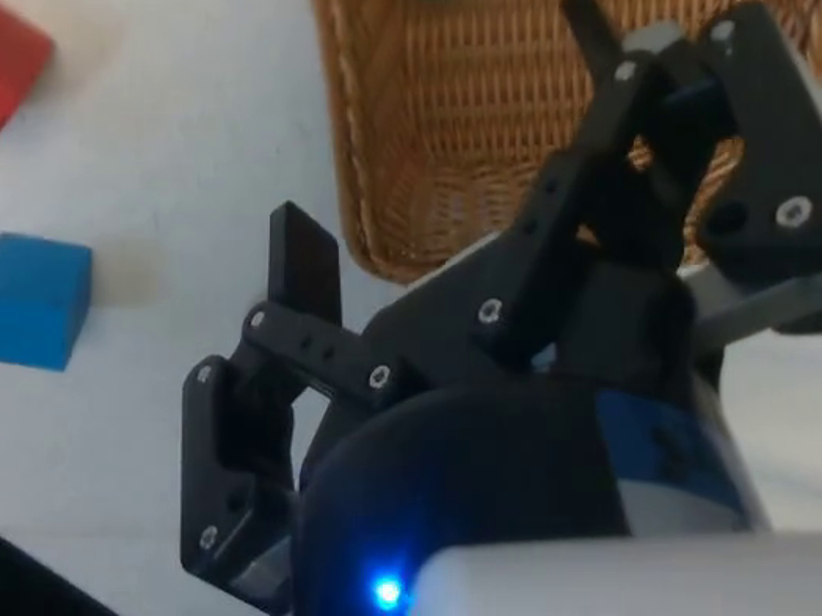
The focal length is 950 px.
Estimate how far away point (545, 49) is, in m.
0.399
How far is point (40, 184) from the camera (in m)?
0.490
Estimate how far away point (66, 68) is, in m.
0.442
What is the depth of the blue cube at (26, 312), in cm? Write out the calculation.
Actual span ≈ 6.6 cm
Opposite edges: (17, 362), (40, 239)
Span in pixels = √((40 − 17)² + (362 − 239)²) = 125 px
Depth = focal length × actual span ÷ span in pixels = 950 × 6.6 ÷ 125 = 50.2 cm
